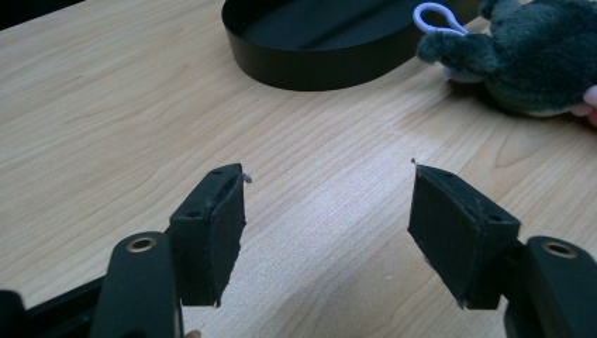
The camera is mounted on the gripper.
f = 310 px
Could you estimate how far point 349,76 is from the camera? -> ~20.2 cm.
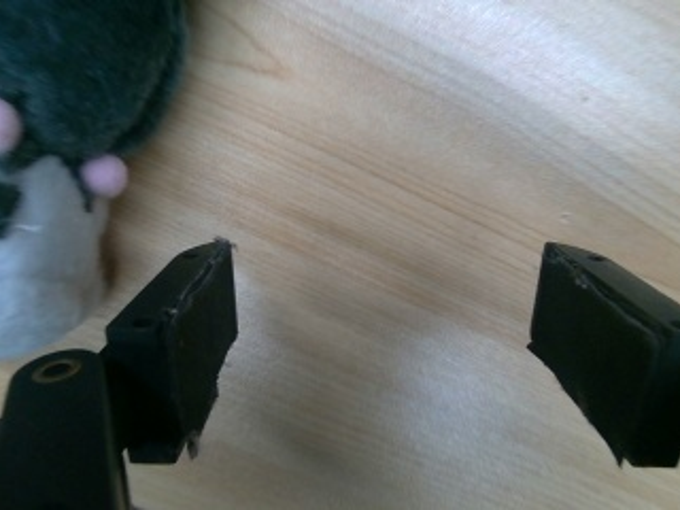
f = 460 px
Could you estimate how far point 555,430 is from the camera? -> ~13.7 cm.
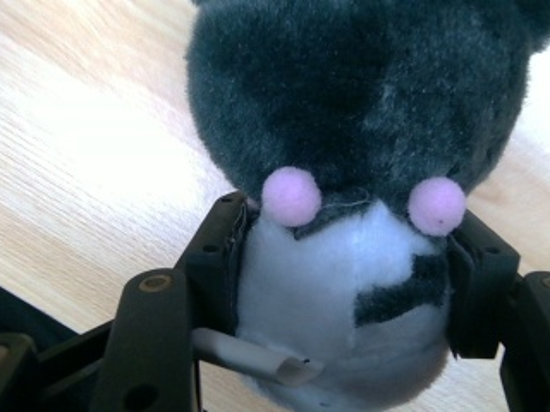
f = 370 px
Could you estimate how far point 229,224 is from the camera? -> ~9.0 cm.
